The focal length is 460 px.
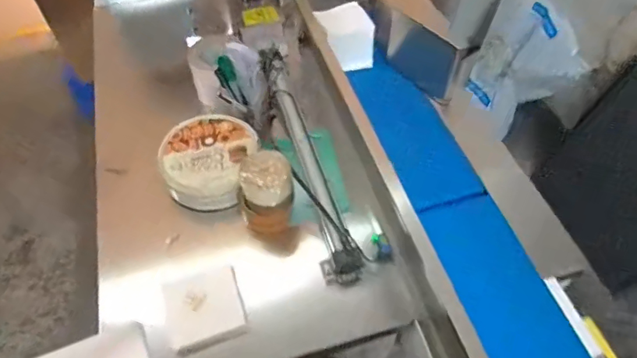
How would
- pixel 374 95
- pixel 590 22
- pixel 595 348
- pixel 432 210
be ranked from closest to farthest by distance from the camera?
pixel 595 348
pixel 432 210
pixel 374 95
pixel 590 22

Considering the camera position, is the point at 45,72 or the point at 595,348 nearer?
the point at 595,348

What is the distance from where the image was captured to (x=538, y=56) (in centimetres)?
164.7

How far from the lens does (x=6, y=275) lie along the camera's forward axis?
1436 mm

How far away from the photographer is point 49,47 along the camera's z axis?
1814 mm

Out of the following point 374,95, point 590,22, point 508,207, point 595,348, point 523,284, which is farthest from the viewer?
point 508,207

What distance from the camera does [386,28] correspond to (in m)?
1.036

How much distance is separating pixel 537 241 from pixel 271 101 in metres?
1.147

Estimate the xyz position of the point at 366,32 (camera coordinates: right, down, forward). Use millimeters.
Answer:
(108, -329, 1028)

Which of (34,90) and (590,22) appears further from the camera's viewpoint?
(34,90)

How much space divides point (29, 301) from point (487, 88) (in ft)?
5.765

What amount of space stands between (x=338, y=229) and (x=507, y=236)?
31.7 cm

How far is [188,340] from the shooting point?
0.694m

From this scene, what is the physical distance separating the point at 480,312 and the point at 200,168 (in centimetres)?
57.2

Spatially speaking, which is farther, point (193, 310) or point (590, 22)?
point (590, 22)

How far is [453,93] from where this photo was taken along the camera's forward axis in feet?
5.951

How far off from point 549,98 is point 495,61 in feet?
0.799

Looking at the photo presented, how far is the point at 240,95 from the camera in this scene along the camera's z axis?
3.042 ft

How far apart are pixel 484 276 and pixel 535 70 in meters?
1.113

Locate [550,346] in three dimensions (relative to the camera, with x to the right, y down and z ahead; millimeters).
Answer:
(374, 271, 740)

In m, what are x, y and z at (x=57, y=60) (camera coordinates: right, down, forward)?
(-1.053, -0.481, 1.856)

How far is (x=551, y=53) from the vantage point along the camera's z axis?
162.0 cm

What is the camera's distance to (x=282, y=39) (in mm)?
1129
